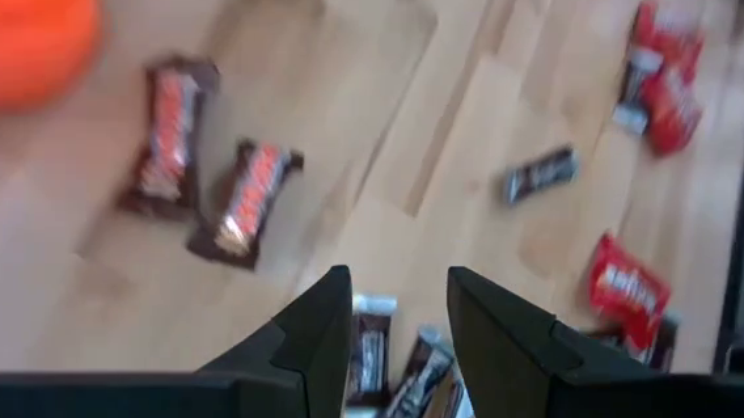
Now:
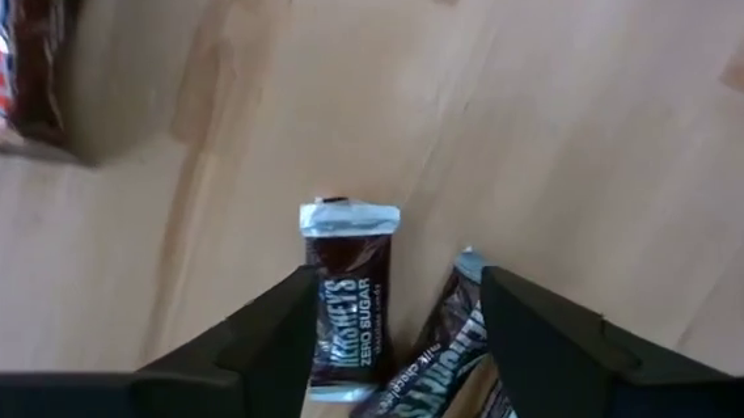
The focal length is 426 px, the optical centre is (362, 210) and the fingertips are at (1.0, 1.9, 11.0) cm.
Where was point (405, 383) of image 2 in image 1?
[399, 399]
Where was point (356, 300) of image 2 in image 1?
[376, 348]
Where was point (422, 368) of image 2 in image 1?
[408, 388]
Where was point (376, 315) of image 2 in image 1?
[385, 359]
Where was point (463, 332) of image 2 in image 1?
[427, 365]
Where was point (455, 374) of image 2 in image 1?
[424, 395]
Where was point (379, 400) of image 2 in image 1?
[384, 415]
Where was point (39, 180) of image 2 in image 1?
[224, 277]
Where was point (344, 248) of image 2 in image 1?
[371, 319]
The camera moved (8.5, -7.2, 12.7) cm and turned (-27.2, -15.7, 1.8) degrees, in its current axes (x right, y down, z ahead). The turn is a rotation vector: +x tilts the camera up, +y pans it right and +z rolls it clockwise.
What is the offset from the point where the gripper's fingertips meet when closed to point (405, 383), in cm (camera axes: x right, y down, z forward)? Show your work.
Match in image 1: (399, 399)
Lens distortion: small
Corrected for the turn = (399, 399) rotated by (27.2, 15.7, -1.8) degrees = (519, 186)
Shift in y = 186 - 383 = -197 px
Pixels from centre = 186 - 210 = -24 px
Depth = (focal length · move down - pixels from centre · move ahead) / shift = (426 · (-7.2) - (-24) · 12.7) / (-197) = (-3067.2 - (-304.8)) / (-197) = -2762.4 / (-197) = 14.0 cm
Right of the camera = (x - centre x) · depth / focal length = (405 - 362) · 14.0 / 426 = 1.4 cm
Down from the camera = (y - centre y) · depth / focal length = (383 - 210) · 14.0 / 426 = 5.7 cm
Offset = (right, down, depth) - fingertips = (1.4, 5.7, 14.0) - (1.0, 1.9, 11.0) = (0.4, 3.8, 3.0) cm
Between the fingers? no
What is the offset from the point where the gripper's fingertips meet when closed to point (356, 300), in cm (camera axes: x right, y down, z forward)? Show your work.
Match in image 1: (376, 348)
Lens distortion: small
Corrected for the turn = (376, 348) rotated by (27.2, 15.7, -1.8) degrees = (498, 138)
Shift in y = 138 - 300 = -162 px
Pixels from centre = 138 - 210 = -72 px
Depth = (focal length · move down - pixels from centre · move ahead) / shift = (426 · (-7.2) - (-72) · 12.7) / (-162) = (-3067.2 - (-914.4)) / (-162) = -2152.8 / (-162) = 13.3 cm
Right of the camera = (x - centre x) · depth / focal length = (356 - 362) · 13.3 / 426 = -0.2 cm
Down from the camera = (y - centre y) · depth / focal length = (300 - 210) · 13.3 / 426 = 2.8 cm
Offset = (right, down, depth) - fingertips = (-0.2, 2.8, 13.3) - (1.0, 1.9, 11.0) = (-1.2, 0.9, 2.3) cm
Between the fingers? no
